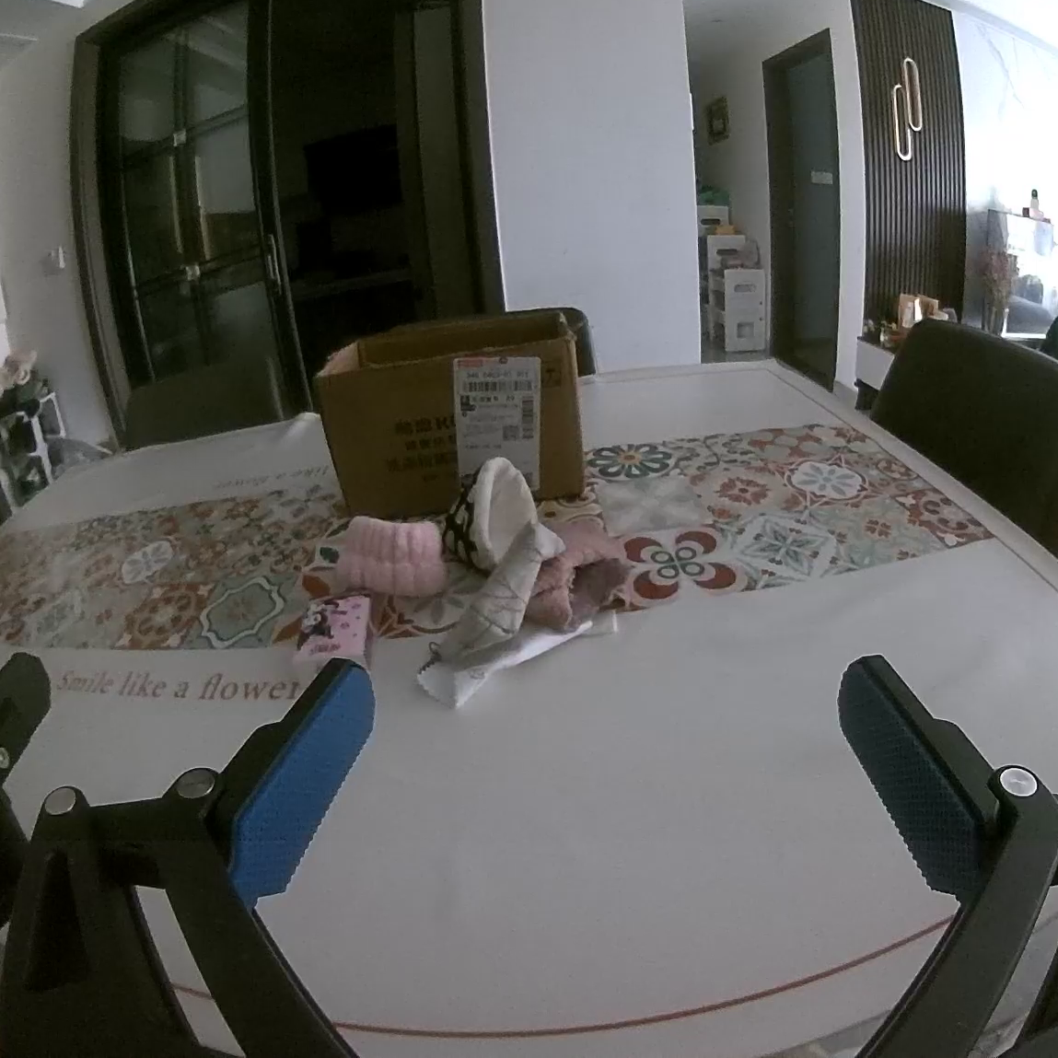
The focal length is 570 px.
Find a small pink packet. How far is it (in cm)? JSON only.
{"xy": [332, 627], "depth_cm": 34.2}
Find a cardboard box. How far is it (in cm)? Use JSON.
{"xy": [394, 424], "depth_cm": 47.7}
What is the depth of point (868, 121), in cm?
208.7
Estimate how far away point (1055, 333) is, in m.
1.131
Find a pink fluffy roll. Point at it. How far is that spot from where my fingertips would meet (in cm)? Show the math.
Where the fingertips would meet: at (609, 651), depth ≈ 12.9 cm
Pink fluffy roll: at (384, 557), depth ≈ 37.8 cm
Ahead = object depth - fingertip depth = 37.8 - 12.9 = 24.9 cm
Right of the fingertips ≈ -15.6 cm
Down from the fingertips ≈ 0.7 cm
Total distance = √(ahead² + right² + down²) = √(24.9² + (-15.6)² + 0.7²) = 29.4 cm
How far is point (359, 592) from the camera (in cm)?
37.6
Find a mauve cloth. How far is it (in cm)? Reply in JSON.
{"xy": [574, 582], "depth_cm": 37.7}
